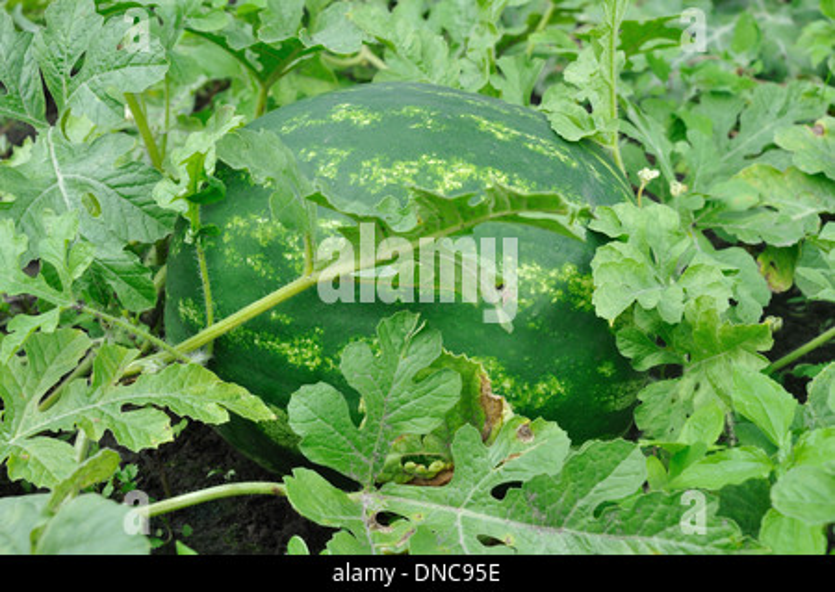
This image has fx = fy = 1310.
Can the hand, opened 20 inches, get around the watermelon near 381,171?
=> Yes
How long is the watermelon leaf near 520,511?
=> 9.6 inches
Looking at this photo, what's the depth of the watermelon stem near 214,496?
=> 29.7 inches
